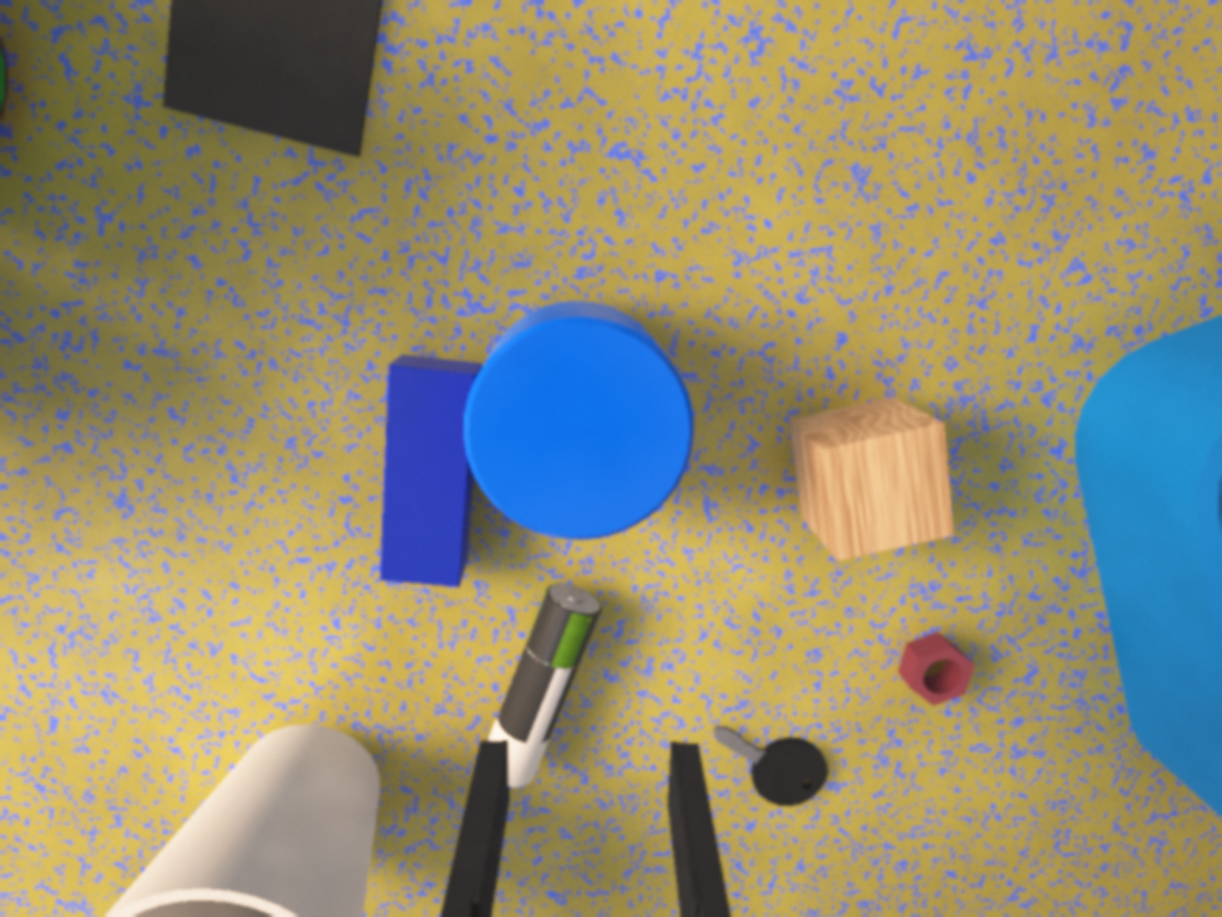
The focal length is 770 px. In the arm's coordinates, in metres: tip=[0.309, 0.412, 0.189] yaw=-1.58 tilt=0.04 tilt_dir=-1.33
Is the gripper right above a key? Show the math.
Key: at (779, 767)
Going straight down, the gripper lands at: (577, 508)
Error right in the picture ≈ 0.072 m
Error up in the picture ≈ -0.094 m
Picture right, in the arm's axes = (cos(yaw), sin(yaw)) = (cos(-1.58), sin(-1.58)) = (-0.009, -1.000)
Picture up, in the arm's axes = (-sin(yaw), cos(yaw)) = (1.000, -0.009)
Move = error right × picture right + error up × picture up = 0.072 × (-0.009, -1.000) + (-0.094) × (1.000, -0.009) = (-0.095, -0.071) m
New position = tip + move = (0.309, 0.412) + (-0.095, -0.071) = (0.214, 0.341) m
Length of the move = √((-0.095)² + (-0.071)²) = 0.119 m
Lined up (within 0.02 m)? 0.119 ≥ 0.02, so no
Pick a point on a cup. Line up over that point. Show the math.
Cup: at (272, 835)
Going straight down, the gripper lands at: (577, 508)
Error right in the picture ≈ -0.079 m
Error up in the picture ≈ -0.072 m
Picture right, in the arm's axes = (cos(yaw), sin(yaw)) = (cos(-1.58), sin(-1.58)) = (-0.009, -1.000)
Picture up, in the arm's axes = (-sin(yaw), cos(yaw)) = (1.000, -0.009)
Move = error right × picture right + error up × picture up = -0.079 × (-0.009, -1.000) + (-0.072) × (1.000, -0.009) = (-0.071, 0.080) m
New position = tip + move = (0.309, 0.412) + (-0.071, 0.080) = (0.238, 0.492) m
Length of the move = √((-0.071)² + 0.080²) = 0.107 m
Lined up to begin with (within 0.02 m)? 0.107 ≥ 0.02, so no
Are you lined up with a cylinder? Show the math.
Cylinder: at (579, 423)
Going straight down, the gripper lands at: (577, 508)
Error right in the picture ≈ 0.000 m
Error up in the picture ≈ 0.038 m
Picture right, in the arm's axes = (cos(yaw), sin(yaw)) = (cos(-1.58), sin(-1.58)) = (-0.009, -1.000)
Picture up, in the arm's axes = (-sin(yaw), cos(yaw)) = (1.000, -0.009)
Move = error right × picture right + error up × picture up = 0.000 × (-0.009, -1.000) + 0.038 × (1.000, -0.009) = (0.038, 0.000) m
New position = tip + move = (0.309, 0.412) + (0.038, 0.000) = (0.347, 0.412) m
Length of the move = √(0.038² + 0.000²) = 0.038 m
Lined up (within 0.02 m)? 0.038 ≥ 0.02, so no
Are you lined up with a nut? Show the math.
Nut: at (944, 679)
Going straight down, the gripper lands at: (577, 508)
Error right in the picture ≈ 0.125 m
Error up in the picture ≈ -0.059 m
Picture right, in the arm's axes = (cos(yaw), sin(yaw)) = (cos(-1.58), sin(-1.58)) = (-0.009, -1.000)
Picture up, in the arm's axes = (-sin(yaw), cos(yaw)) = (1.000, -0.009)
Move = error right × picture right + error up × picture up = 0.125 × (-0.009, -1.000) + (-0.059) × (1.000, -0.009) = (-0.060, -0.124) m
New position = tip + move = (0.309, 0.412) + (-0.060, -0.124) = (0.249, 0.288) m
Length of the move = √((-0.060)² + (-0.124)²) = 0.138 m
Lined up (within 0.02 m)? 0.138 ≥ 0.02, so no
